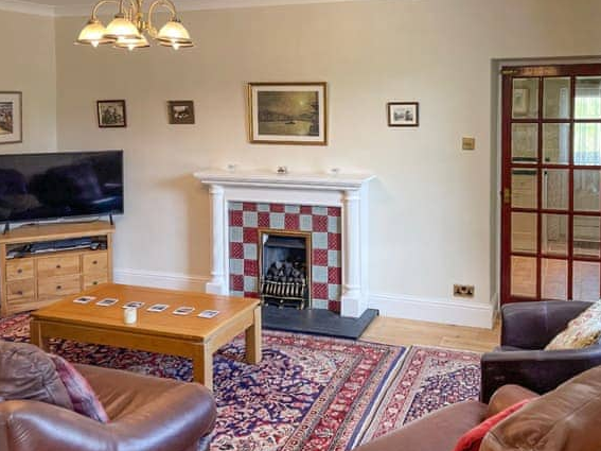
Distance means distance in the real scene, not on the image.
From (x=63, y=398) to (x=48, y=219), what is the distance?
4.10 meters

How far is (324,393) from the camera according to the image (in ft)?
13.9

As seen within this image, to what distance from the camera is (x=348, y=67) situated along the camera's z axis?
563cm

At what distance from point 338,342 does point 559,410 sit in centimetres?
343

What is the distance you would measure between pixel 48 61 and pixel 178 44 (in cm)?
324

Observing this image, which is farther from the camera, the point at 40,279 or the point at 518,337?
the point at 40,279

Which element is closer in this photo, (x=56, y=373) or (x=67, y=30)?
(x=56, y=373)

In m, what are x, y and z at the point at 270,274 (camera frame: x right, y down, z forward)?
(-0.25, 0.41, 5.98)

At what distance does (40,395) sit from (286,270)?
369 cm

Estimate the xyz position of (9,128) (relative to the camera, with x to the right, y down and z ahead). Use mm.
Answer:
(-2500, -827, 6199)

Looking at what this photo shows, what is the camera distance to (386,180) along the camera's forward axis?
5659 mm

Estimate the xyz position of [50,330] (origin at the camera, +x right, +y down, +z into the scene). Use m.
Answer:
(-1.50, 0.63, 4.32)

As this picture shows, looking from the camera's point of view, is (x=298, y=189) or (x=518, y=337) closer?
(x=518, y=337)

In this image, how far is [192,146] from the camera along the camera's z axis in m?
6.25

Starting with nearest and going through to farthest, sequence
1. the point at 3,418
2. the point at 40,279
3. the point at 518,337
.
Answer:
the point at 3,418 → the point at 518,337 → the point at 40,279

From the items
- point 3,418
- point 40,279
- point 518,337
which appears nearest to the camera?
point 3,418

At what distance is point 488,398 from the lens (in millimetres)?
3121

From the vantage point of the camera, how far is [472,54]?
5.28 metres

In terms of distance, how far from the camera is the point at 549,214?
5.45 metres

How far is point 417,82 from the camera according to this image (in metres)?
5.46

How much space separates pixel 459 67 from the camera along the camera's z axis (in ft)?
17.5

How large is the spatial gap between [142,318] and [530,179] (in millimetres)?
3094

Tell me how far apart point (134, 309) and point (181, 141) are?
7.87ft
